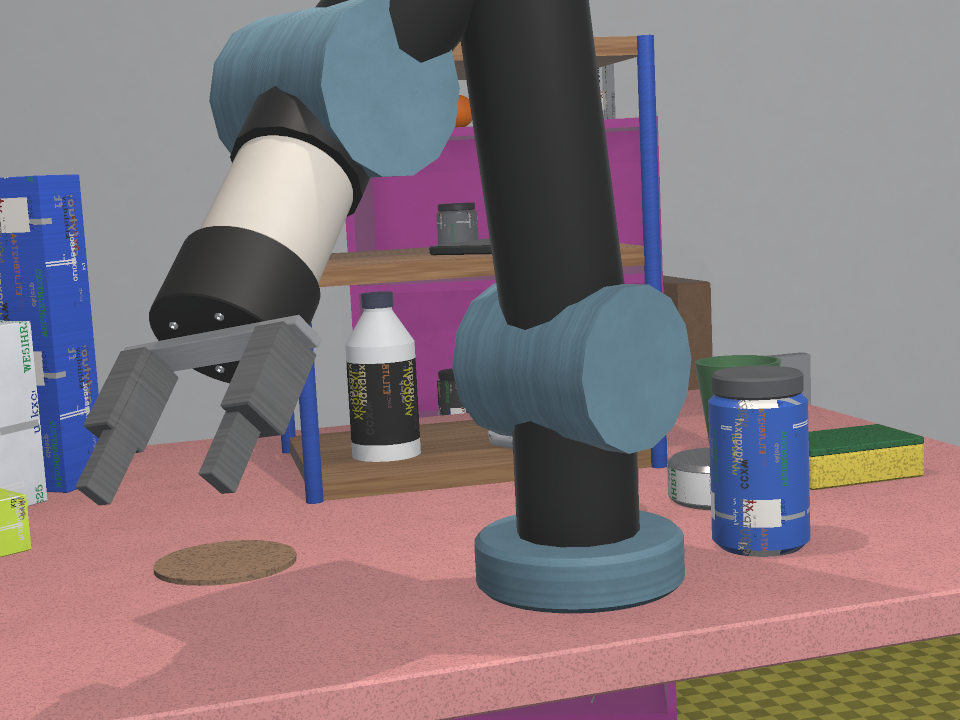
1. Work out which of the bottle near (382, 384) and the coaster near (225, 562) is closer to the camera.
The coaster.
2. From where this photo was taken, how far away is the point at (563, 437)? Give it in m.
0.848 m.
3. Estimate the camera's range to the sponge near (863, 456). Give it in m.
1.125 m.
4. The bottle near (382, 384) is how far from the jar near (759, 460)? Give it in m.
0.418 m.
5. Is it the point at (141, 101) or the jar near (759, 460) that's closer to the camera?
The jar near (759, 460).
